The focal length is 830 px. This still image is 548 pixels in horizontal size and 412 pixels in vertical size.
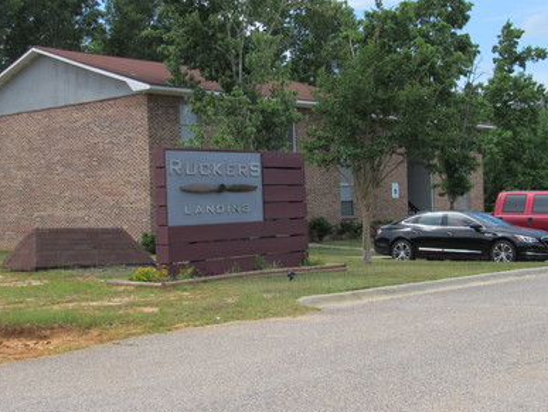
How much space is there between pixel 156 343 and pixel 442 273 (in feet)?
29.3

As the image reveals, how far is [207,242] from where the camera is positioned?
1643 centimetres

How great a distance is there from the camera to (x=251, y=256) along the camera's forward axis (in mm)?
17421

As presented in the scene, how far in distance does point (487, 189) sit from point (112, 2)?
34.4 meters

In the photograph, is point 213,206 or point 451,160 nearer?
point 213,206

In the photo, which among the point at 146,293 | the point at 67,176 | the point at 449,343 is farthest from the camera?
the point at 67,176

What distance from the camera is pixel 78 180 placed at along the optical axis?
28.6m

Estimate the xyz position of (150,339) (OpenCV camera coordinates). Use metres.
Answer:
(-1.43, 1.55, 9.74)

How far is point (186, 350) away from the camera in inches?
350

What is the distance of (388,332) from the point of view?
9827mm

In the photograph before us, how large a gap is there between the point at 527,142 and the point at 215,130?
3270 centimetres

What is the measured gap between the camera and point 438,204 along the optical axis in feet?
127

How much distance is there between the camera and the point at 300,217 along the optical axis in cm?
1878

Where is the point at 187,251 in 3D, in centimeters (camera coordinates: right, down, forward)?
(-165, 87, 1596)

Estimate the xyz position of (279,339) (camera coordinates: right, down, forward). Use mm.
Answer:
(66, 1512, 9461)

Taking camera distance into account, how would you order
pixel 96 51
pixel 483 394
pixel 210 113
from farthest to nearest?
pixel 96 51 > pixel 210 113 > pixel 483 394

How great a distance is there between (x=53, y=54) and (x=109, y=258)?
11128 mm

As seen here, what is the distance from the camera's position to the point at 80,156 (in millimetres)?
28596

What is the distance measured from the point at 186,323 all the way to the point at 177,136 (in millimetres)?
16778

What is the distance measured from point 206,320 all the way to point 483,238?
38.9ft

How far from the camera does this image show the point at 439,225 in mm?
22009

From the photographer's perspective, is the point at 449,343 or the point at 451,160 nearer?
the point at 449,343

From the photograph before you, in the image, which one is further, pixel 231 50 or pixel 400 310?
pixel 231 50
